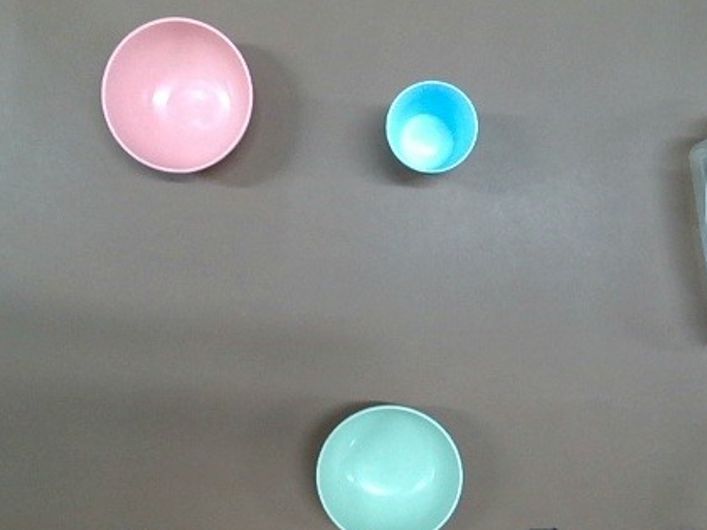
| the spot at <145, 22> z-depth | 64 centimeters. |
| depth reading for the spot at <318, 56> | 63 centimeters. |
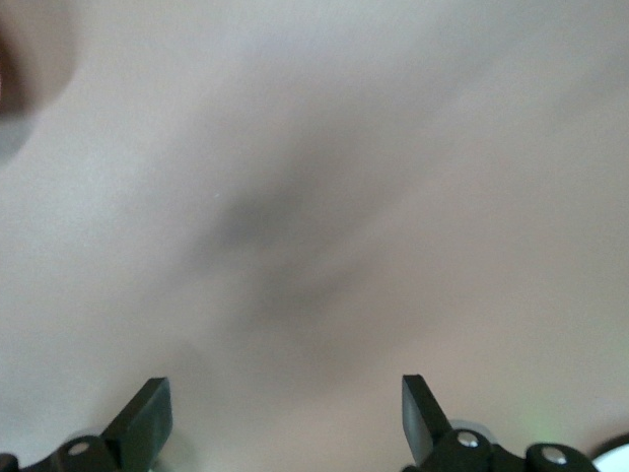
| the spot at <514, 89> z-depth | 26 centimeters. |
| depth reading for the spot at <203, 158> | 29 centimeters. |
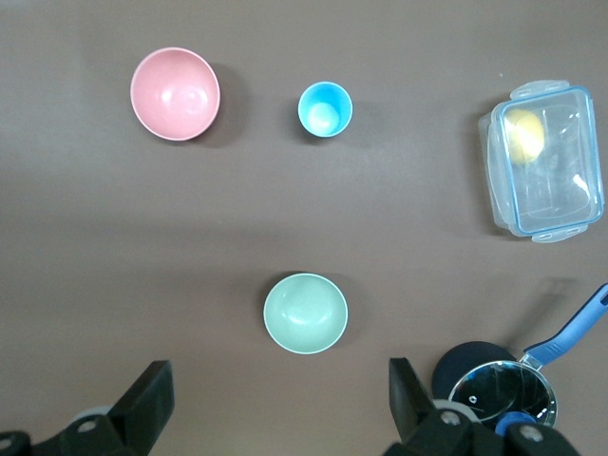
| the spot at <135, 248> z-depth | 63 centimeters. |
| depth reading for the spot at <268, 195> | 61 centimeters. |
